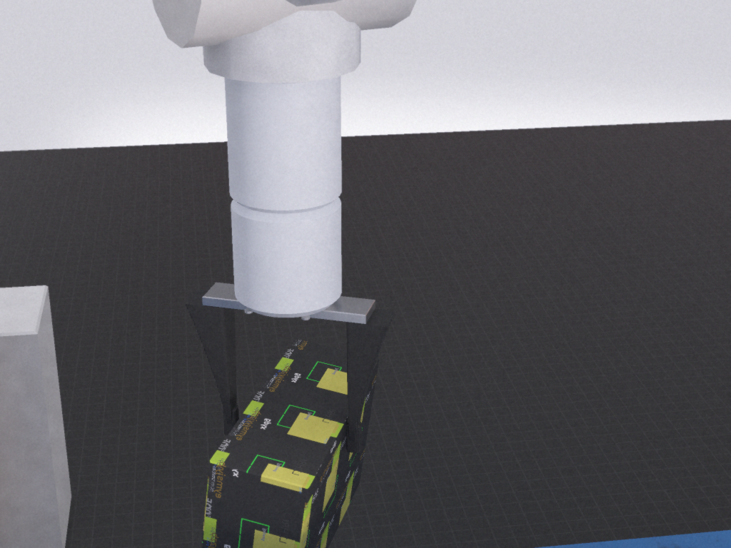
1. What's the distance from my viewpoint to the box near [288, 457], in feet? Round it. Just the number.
2
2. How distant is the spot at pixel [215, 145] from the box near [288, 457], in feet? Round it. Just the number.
13
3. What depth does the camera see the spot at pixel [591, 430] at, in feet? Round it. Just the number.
9
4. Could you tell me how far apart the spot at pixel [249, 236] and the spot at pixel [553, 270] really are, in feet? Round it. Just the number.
9
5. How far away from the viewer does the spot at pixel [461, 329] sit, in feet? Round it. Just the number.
10
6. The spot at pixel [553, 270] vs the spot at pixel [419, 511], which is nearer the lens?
spot at pixel [419, 511]
